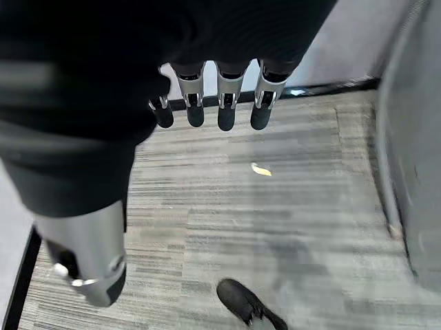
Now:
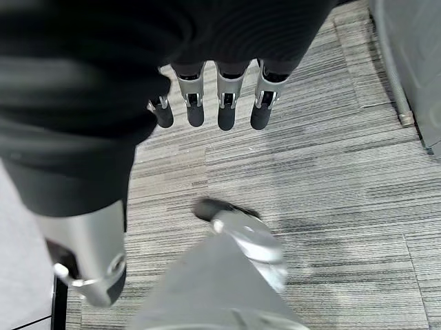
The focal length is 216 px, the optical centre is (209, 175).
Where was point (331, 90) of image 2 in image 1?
[323, 179]
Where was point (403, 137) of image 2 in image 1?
[390, 250]
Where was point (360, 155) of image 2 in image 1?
[344, 258]
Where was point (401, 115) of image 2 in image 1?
[391, 227]
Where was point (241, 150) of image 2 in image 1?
[225, 219]
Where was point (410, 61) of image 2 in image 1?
[406, 174]
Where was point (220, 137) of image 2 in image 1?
[206, 200]
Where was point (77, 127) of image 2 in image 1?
on the gripper
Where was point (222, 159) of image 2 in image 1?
[203, 225]
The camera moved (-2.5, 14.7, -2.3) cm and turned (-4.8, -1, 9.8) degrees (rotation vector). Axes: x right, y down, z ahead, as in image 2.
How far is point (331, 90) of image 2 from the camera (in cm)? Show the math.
In image 1: (323, 179)
Lens distortion: small
Corrected for the turn = (323, 179) rotated by (4.8, 1, -9.8) degrees = (326, 141)
Disparity in y = 141 - 90 = 51 px
Pixels from centre = 141 - 175 = -34 px
Depth = (focal length · move down - pixels from centre · move ahead) / disparity = (216 · 14.7 - (-34) · (-2.3)) / 51 = (3175.2 - 78.2) / 51 = 3097 / 51 = 60.7 cm
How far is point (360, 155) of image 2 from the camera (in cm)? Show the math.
In image 1: (344, 258)
Lens distortion: small
Corrected for the turn = (344, 258) rotated by (4.8, 1, -9.8) degrees = (357, 215)
Disparity in y = 215 - 155 = 60 px
Pixels from centre = 215 - 175 = 40 px
Depth = (focal length · move down - pixels from centre · move ahead) / disparity = (216 · 14.7 - 40 · (-2.3)) / 60 = (3175.2 - (-92)) / 60 = 3267.2 / 60 = 54.5 cm
